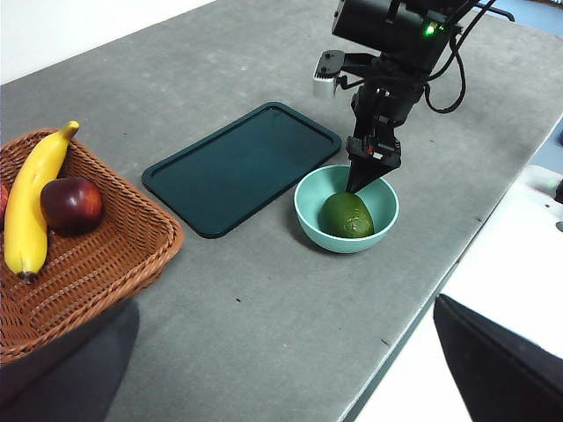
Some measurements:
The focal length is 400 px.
### How far away from the viewer does the teal bowl sit (centimeters)? Roughly is fine.
Its depth is about 49 cm.

### Could you estimate how far the wicker basket is from the camera (centimeters)? Roughly is fine.
The camera is 46 cm from the wicker basket.

### Tell me the distance from the viewpoint to the spot at pixel (431, 277). Give it in centimeters. Roughly is fine.
46 cm from the camera.

### Range to the dark flat tray at pixel (238, 162) (centimeters)? Roughly is fine.
The camera is 58 cm from the dark flat tray at pixel (238, 162).

